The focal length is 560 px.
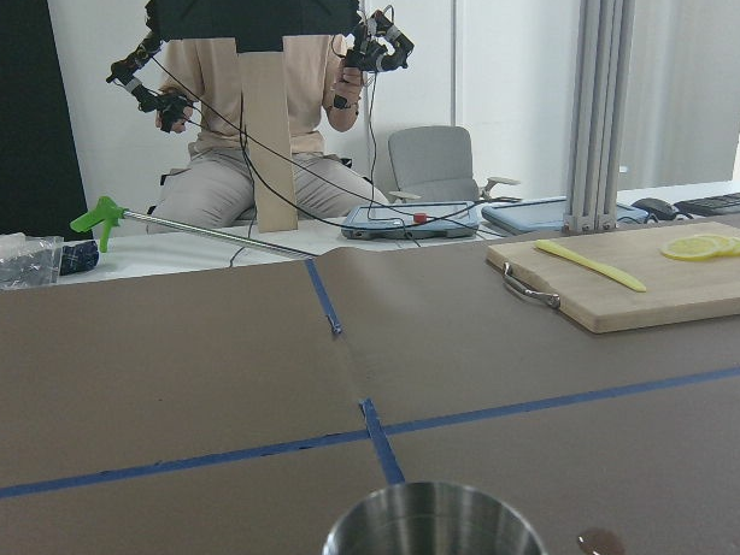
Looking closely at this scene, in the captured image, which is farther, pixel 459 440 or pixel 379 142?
pixel 379 142

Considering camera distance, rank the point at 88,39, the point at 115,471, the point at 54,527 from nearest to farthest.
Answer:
1. the point at 54,527
2. the point at 115,471
3. the point at 88,39

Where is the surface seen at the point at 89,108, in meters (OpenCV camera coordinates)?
(-1.127, -0.679, 2.248)

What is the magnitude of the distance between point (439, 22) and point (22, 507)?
2618 millimetres

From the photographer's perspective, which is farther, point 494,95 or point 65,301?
point 494,95

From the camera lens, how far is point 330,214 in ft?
5.025

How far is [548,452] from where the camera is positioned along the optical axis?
0.334 metres

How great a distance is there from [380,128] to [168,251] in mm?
1632

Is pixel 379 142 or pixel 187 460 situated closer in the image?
pixel 187 460

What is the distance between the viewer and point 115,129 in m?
2.295

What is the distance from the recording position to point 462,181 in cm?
264.9

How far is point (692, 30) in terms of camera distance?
237.0 cm

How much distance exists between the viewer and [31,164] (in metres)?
2.188

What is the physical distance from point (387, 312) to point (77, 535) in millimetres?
326

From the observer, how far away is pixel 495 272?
645 mm

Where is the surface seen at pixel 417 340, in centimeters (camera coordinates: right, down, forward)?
(4.1, 5.4, 48.6)

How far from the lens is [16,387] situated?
43.9 cm

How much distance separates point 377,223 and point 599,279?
70.4 centimetres

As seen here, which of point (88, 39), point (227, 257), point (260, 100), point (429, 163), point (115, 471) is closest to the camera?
point (115, 471)

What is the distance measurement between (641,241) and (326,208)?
989mm

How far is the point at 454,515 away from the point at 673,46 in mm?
2851

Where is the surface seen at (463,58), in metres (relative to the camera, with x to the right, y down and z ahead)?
(0.435, -1.022, 2.616)

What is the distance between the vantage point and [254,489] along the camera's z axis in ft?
1.030
